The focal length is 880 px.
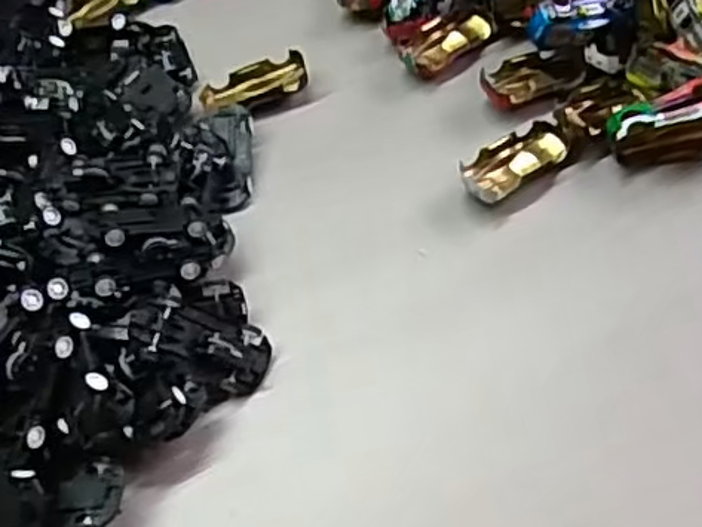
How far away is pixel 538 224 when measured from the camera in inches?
17.28

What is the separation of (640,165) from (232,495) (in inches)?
10.20

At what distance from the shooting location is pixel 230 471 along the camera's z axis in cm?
38.9

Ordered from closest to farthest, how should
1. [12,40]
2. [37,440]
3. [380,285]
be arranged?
[37,440] < [380,285] < [12,40]

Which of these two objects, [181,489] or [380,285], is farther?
[380,285]

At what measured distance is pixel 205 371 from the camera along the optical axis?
15.93 inches

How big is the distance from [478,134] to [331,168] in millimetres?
84

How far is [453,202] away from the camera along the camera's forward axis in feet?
1.500

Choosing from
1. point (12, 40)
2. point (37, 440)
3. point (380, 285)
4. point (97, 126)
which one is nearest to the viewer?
point (37, 440)

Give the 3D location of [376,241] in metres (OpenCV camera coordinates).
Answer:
(0.013, -0.012, 0.452)

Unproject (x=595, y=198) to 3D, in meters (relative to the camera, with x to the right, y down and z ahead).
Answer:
(0.125, -0.033, 0.441)

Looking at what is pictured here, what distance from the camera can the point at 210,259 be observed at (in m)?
0.435

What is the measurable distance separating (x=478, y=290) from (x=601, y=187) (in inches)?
3.44

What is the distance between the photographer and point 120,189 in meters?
0.446

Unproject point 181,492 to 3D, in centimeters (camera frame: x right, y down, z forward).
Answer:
(-7.3, 9.9, 38.9)

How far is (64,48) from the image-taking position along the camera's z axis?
21.43 inches

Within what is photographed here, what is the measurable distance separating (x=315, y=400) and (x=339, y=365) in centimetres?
2.0

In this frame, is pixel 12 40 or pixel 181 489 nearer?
pixel 181 489

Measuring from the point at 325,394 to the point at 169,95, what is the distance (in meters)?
0.209

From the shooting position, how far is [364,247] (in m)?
0.450

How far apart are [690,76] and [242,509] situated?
0.305m

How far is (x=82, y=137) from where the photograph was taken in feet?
1.599

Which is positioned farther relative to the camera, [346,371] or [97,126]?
[97,126]
